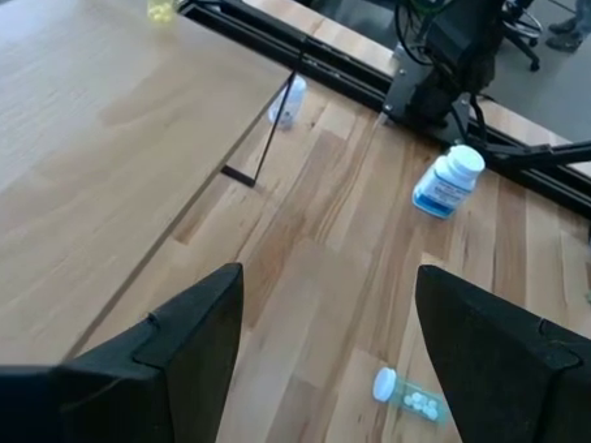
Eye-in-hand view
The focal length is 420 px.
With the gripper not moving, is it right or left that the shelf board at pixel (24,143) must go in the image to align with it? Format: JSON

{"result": "right"}

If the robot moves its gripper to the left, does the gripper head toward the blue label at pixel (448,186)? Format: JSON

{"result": false}

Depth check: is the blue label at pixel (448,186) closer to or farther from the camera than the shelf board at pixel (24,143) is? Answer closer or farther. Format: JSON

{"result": "farther"}

